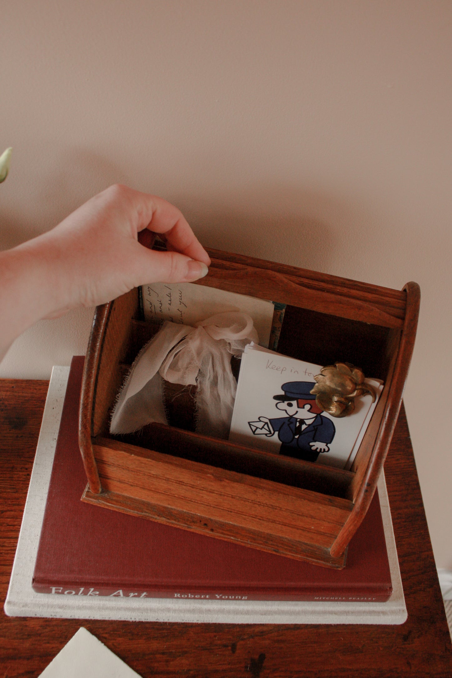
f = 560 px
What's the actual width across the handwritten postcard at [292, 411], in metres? Around 0.094 metres, I'd say.
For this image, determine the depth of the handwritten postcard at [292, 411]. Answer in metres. Somewhere near 0.388 metres.
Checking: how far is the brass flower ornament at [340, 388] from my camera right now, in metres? Somewhere near 0.360 metres.
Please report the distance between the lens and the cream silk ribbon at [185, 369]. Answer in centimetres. About 39.7 centimetres.
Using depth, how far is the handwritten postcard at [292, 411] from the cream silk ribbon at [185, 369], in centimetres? It's about 8.1 centimetres.
